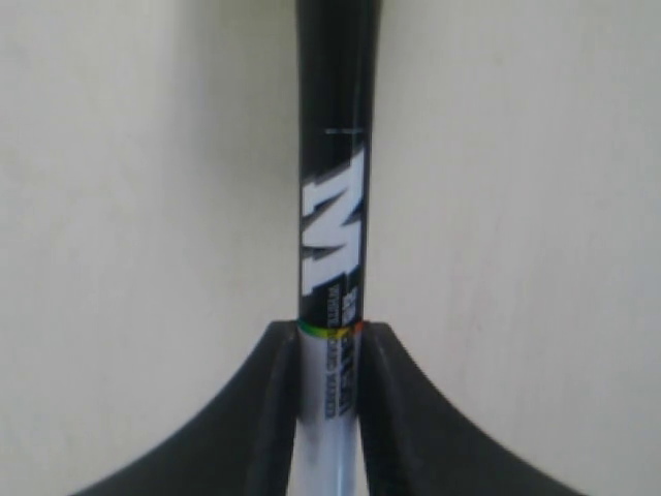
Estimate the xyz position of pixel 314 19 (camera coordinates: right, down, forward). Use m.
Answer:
(-0.002, -0.035, 0.087)

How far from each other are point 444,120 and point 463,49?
2.4cm

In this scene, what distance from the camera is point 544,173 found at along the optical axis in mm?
185

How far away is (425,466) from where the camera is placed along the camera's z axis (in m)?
0.065

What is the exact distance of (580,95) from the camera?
0.183 m

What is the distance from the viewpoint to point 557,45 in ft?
0.586

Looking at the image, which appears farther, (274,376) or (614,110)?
(614,110)

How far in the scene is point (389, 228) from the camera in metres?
0.180

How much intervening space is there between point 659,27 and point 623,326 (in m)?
0.111

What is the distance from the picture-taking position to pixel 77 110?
6.32 inches

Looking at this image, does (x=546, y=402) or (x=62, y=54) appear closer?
(x=62, y=54)

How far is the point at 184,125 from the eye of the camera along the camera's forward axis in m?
0.166

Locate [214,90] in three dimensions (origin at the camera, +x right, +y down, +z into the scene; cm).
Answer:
(-3.7, -4.4, 16.5)

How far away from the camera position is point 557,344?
0.642ft

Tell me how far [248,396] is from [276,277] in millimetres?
95

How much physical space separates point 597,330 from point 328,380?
0.456 ft

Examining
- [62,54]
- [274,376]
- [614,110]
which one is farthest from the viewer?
[614,110]

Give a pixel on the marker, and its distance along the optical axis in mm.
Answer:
[333,207], 93 mm
